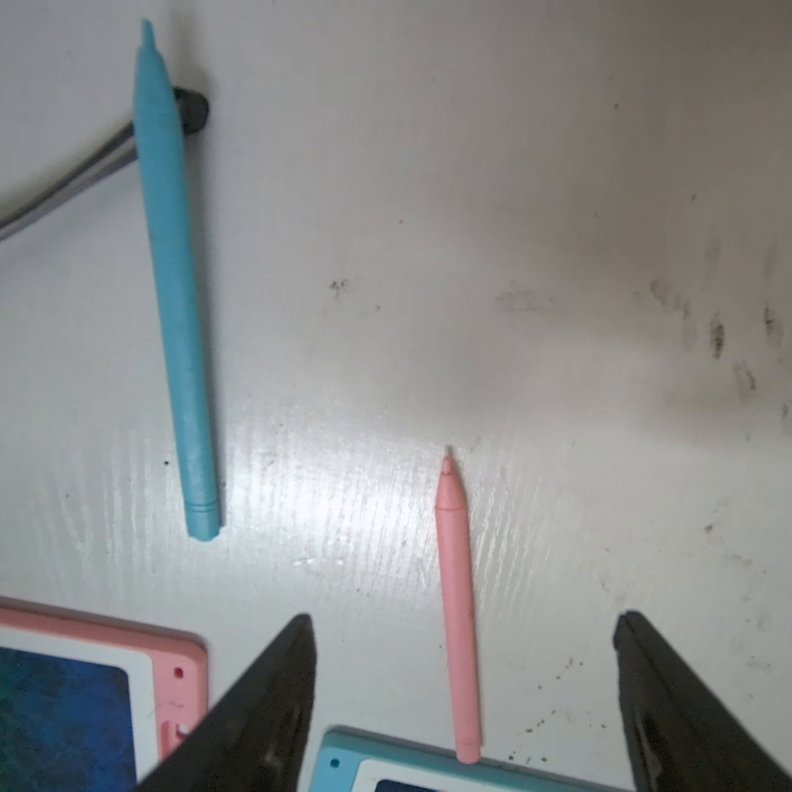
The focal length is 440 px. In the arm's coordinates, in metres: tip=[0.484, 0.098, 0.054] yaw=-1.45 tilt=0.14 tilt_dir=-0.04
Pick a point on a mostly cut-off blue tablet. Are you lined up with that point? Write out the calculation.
Mostly cut-off blue tablet: at (348, 750)
Where the gripper would land: (455, 528)
Offset right in the image ≈ -0.038 m
Offset up in the image ≈ -0.088 m
Image right, in the arm's axes = (cos(yaw), sin(yaw)) = (cos(-1.45), sin(-1.45)) = (0.121, -0.993)
Image up, in the arm's axes = (-sin(yaw), cos(yaw)) = (0.993, 0.121)
Move = offset right × image right + offset up × image up = -0.038 × (0.121, -0.993) + (-0.088) × (0.993, 0.121) = (-0.092, 0.027) m
New position = tip + move = (0.484, 0.098) + (-0.092, 0.027) = (0.392, 0.125) m
Length of the move = √((-0.092)² + 0.027²) = 0.096 m
Lined up (within 0.02 m)? 0.096 ≥ 0.02, so no
